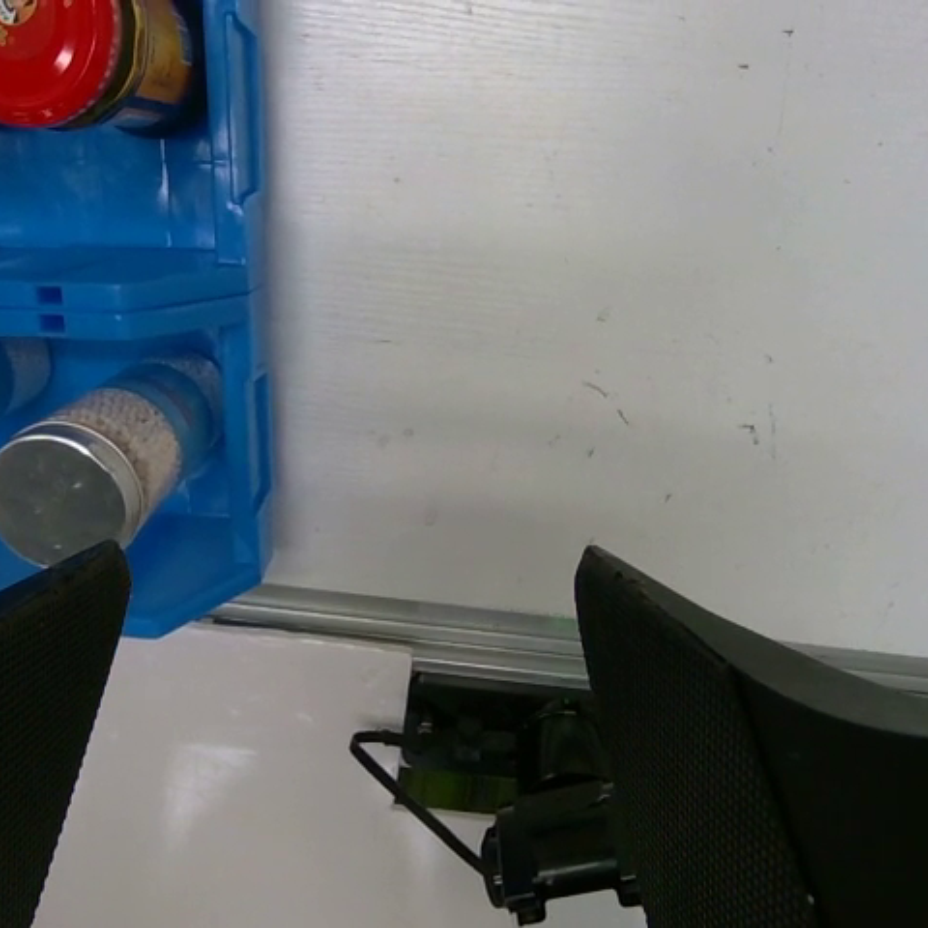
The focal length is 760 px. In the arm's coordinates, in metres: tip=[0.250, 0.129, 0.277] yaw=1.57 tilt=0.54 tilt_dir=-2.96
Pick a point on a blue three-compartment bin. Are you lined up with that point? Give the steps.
Blue three-compartment bin: pixel (107, 242)
Going straight down, the gripper lands at: (425, 329)
Gap right in the picture ≈ -0.169 m
Gap up in the picture ≈ 0.042 m
Picture right, in the arm's axes = (cos(yaw), sin(yaw)) = (cos(1.57), sin(1.57)) = (0.001, 1.000)
Picture up, in the arm's axes = (-sin(yaw), cos(yaw)) = (-1.000, 0.001)
Move = gap right * picture right + gap up * picture up = -0.169 * (0.001, 1.000) + 0.042 * (-1.000, 0.001) = (-0.042, -0.169) m
Goal = tip + move = (0.250, 0.129) + (-0.042, -0.169) = (0.208, -0.040) m
Length of the move = sqrt((-0.042)^2 + (-0.169)^2) = 0.174 m
Lined up (within 0.02 m)? 0.174 >= 0.02, so no
